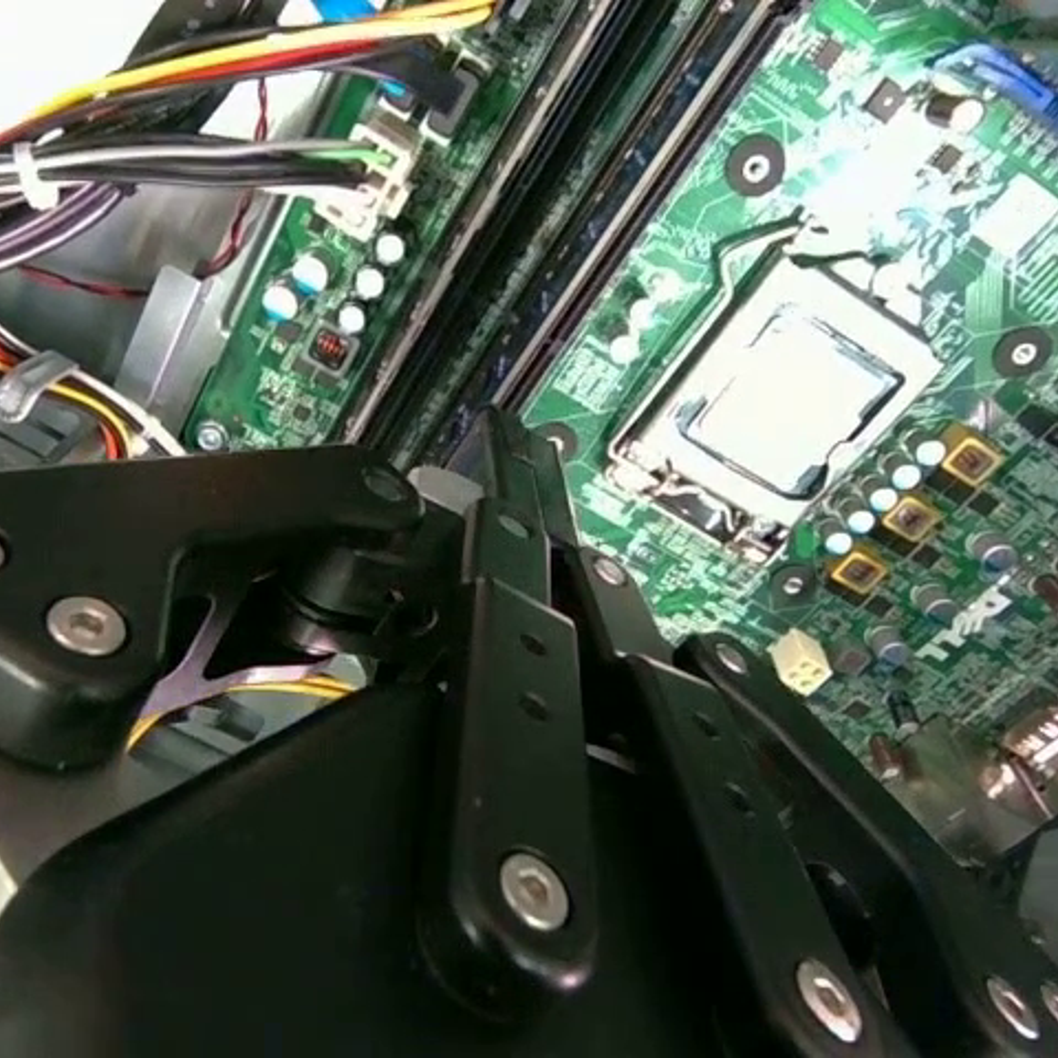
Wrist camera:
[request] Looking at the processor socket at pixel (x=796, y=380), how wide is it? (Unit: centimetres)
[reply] around 5.9 cm
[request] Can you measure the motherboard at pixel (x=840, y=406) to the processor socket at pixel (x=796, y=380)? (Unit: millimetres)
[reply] around 13 mm
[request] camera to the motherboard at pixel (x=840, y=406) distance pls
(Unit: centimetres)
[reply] around 19.8 cm
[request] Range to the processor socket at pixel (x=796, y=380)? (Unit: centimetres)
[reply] around 19.6 cm
